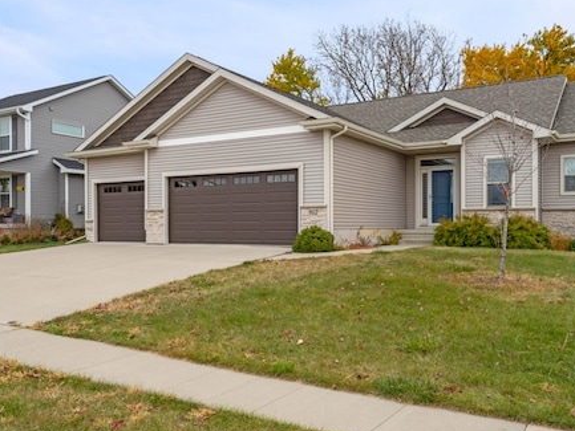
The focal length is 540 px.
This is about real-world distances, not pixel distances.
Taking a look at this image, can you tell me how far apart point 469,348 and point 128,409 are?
139 inches

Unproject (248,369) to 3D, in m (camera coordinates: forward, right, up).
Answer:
(5.38, -0.39, -1.56)

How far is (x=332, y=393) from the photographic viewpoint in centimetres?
471

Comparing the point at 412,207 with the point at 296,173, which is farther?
the point at 412,207

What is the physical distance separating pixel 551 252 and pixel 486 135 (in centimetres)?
536

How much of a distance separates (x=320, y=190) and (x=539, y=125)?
712 centimetres

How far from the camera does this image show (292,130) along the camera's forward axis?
14944 millimetres

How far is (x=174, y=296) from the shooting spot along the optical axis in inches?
341

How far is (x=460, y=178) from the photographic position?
17353mm

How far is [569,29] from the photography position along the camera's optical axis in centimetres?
3022

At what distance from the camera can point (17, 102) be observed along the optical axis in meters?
26.1

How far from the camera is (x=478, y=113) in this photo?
17811 millimetres

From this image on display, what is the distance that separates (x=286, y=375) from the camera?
5.16 metres

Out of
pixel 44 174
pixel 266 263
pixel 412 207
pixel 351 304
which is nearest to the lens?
pixel 351 304

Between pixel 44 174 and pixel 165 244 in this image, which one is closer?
pixel 165 244

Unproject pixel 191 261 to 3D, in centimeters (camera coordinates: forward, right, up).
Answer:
(1255, -226, -110)

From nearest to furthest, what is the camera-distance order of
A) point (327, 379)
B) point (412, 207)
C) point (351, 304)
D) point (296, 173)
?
point (327, 379)
point (351, 304)
point (296, 173)
point (412, 207)

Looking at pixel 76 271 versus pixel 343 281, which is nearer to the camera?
pixel 343 281

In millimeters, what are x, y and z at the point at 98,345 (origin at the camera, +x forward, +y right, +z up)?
(6395, -2287, -1577)

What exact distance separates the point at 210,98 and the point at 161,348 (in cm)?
1148

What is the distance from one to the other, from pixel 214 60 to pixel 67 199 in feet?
35.7

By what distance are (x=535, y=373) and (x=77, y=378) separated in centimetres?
430

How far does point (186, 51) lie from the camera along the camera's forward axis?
19.1 m
